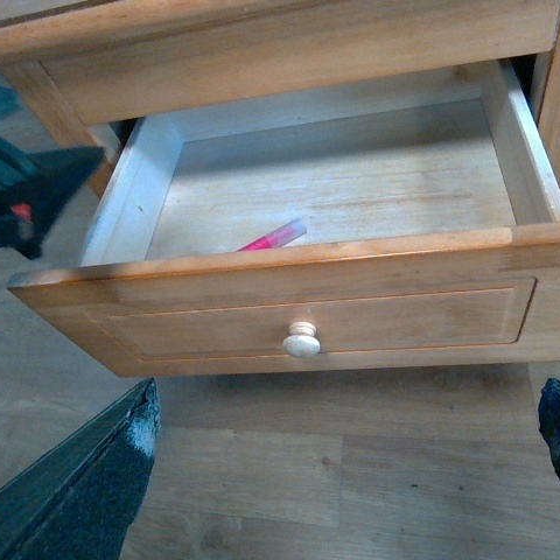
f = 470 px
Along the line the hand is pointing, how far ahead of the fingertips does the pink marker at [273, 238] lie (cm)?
Roughly 28.5 centimetres ahead of the tips.
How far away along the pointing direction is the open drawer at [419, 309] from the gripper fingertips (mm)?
Estimated 167 millimetres.
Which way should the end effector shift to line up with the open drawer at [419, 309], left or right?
Right, as far as I can tell.
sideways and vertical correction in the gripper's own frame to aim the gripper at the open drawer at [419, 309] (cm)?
You'd move 6.4 centimetres right and 8.8 centimetres down.
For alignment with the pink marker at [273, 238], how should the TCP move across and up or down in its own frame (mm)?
It's 34 millimetres left and 93 millimetres down in the gripper's frame.
